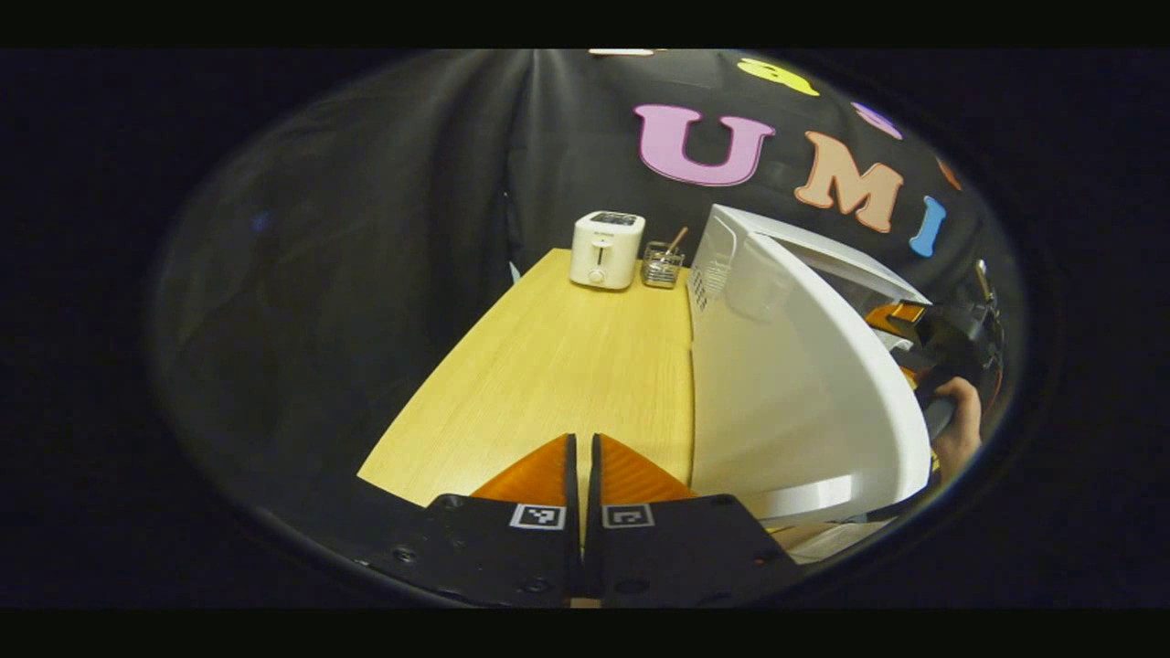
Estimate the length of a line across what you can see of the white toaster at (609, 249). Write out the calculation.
True size ≈ 12.2 cm
Edge pixels: (572, 244), (637, 254)
Size in the image = sqrt((637 - 572)^2 + (254 - 244)^2) = 66 px
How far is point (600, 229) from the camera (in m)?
0.483
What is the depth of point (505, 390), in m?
0.337
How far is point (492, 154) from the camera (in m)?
0.534
